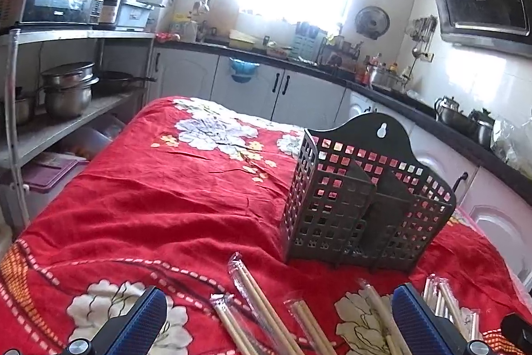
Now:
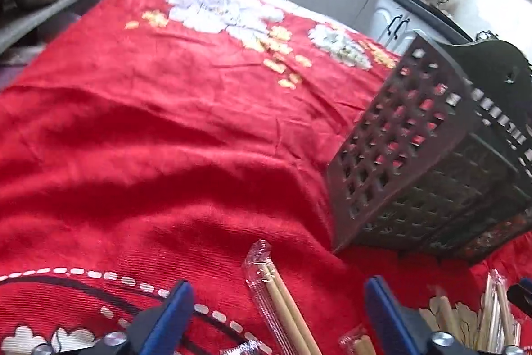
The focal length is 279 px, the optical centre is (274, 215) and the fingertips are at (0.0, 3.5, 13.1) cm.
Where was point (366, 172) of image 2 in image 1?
[291, 214]
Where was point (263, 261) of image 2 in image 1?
[237, 262]
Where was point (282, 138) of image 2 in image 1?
[250, 207]
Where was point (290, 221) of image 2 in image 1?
[254, 245]
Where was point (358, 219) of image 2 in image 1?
[290, 239]
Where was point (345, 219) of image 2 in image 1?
[286, 242]
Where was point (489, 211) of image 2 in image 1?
[379, 219]
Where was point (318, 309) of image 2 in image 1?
[271, 286]
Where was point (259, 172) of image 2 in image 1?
[236, 222]
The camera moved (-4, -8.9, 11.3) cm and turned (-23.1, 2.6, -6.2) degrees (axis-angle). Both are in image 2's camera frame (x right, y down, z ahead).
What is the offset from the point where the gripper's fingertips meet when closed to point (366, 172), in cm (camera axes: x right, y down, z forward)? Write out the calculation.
Same point in image 1: (291, 214)
Lens distortion: small
With the camera's turn undone = (291, 214) rotated by (23.1, -2.6, 6.2) degrees = (286, 97)
Parallax in x = 286 - 366 = -80 px
Pixels from centre = 286 - 274 = 12 px
Depth = (focal length × move right - pixels from centre × move ahead) / parallax = (279 × (-4) - 12 × 11.3) / (-80) = (-1116 - 135.6) / (-80) = -1251.6 / (-80) = 15.6 cm
Right of the camera ≈ 5.3 cm
Down from the camera ≈ -2.5 cm
Offset = (right, down, depth) - fingertips = (5.3, -2.5, 15.6) - (0.0, 3.5, 13.1) = (5.3, -6.0, 2.5) cm
Between the fingers? no
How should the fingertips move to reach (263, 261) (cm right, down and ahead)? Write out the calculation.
Same point in image 1: (237, 262)
Lens distortion: small
With the camera's turn undone = (237, 262) rotated by (23.1, -2.6, 6.2) degrees = (224, 143)
Parallax in y = 143 - 261 = -118 px
Pixels from centre = 143 - 215 = -72 px
Depth = (focal length × move down - pixels from centre × move ahead) / parallax = (279 × (-8.9) - (-72) × 11.3) / (-118) = (-2483.1 - (-813.6)) / (-118) = -1669.5 / (-118) = 14.1 cm
Right of the camera = (x - centre x) × depth / focal length = (263 - 274) × 14.1 / 279 = -0.6 cm
Down from the camera = (y - centre y) × depth / focal length = (261 - 215) × 14.1 / 279 = 2.3 cm
Offset = (right, down, depth) - fingertips = (-0.6, 2.3, 14.1) - (0.0, 3.5, 13.1) = (-0.6, -1.2, 1.0) cm
Between the fingers? maybe
